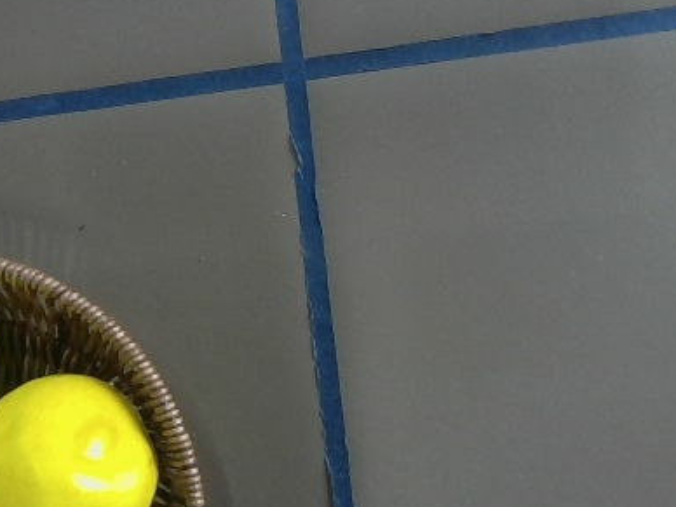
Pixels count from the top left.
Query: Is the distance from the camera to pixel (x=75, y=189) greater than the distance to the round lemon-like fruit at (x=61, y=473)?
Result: Yes.
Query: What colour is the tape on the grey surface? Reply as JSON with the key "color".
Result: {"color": "blue"}
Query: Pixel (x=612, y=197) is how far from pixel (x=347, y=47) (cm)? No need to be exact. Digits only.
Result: 13
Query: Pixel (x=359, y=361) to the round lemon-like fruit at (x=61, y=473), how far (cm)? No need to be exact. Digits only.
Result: 13
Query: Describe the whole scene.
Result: A plain grey surface is marked with two strips of tape that cross near the top of the view. In the lower left corner, part of a woven basket is visible with a rounded fruit-like object inside it. The rest of the surface is mostly empty apart from a few small specks.
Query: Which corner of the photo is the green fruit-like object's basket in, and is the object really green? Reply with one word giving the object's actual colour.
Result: Yellow
